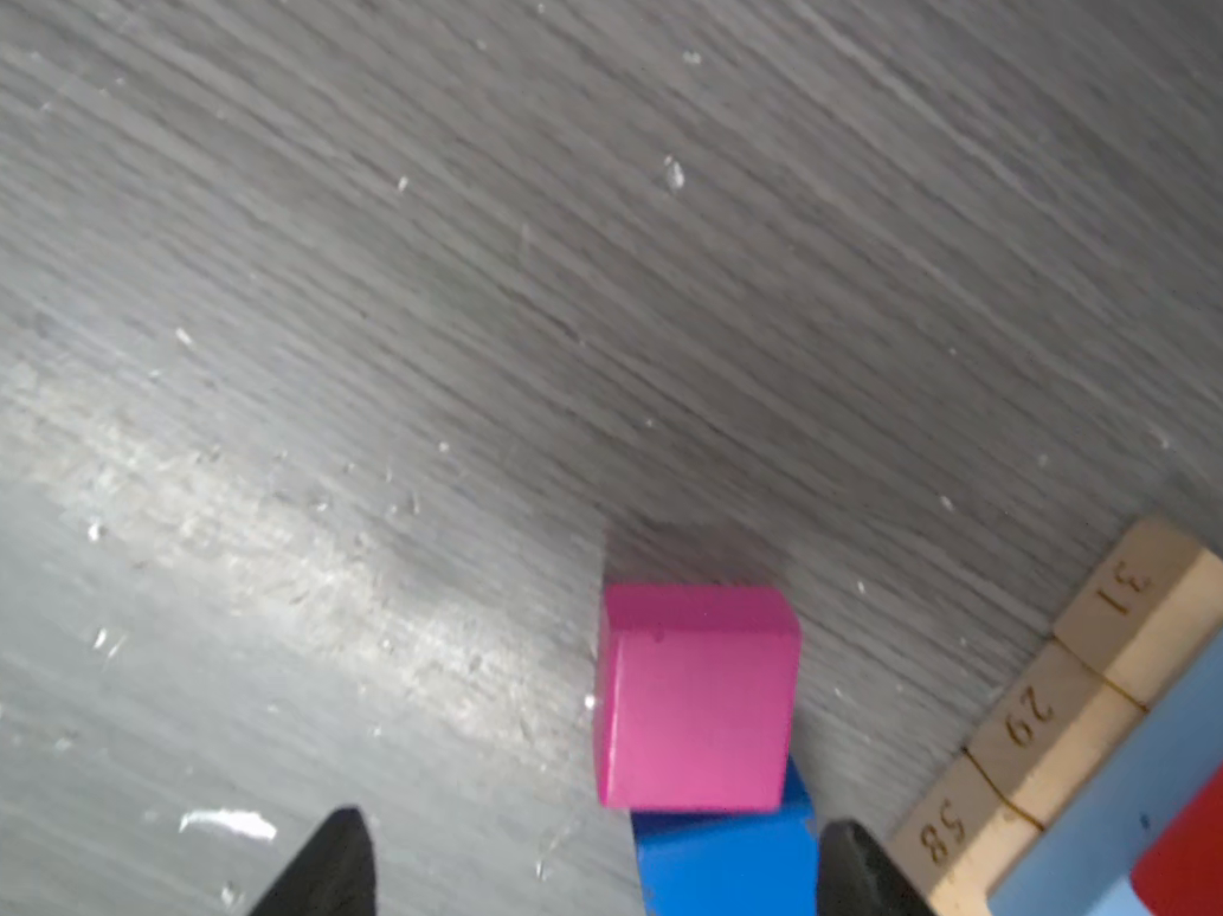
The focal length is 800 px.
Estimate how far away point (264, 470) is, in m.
0.12
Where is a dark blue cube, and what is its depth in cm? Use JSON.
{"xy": [729, 873], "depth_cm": 12.7}
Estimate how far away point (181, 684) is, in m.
0.13
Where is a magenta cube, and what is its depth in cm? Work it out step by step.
Location: (697, 646)
Edges: (597, 694), (793, 702)
Size in pixels = √((793 − 597)² + (702 − 694)²) = 196 px
Real size ≈ 3.0 cm
Depth = focal length × real size ÷ size in pixels = 800 × 3.0 ÷ 196 = 12.2 cm
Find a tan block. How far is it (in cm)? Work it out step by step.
Location: (1061, 720)
Edges: (1000, 793), (1098, 676)
Size in pixels = √((1098 − 1000)² + (793 − 676)²) = 153 px
Real size ≈ 2.4 cm
Depth = focal length × real size ÷ size in pixels = 800 × 2.4 ÷ 153 = 12.5 cm
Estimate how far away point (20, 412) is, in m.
0.12
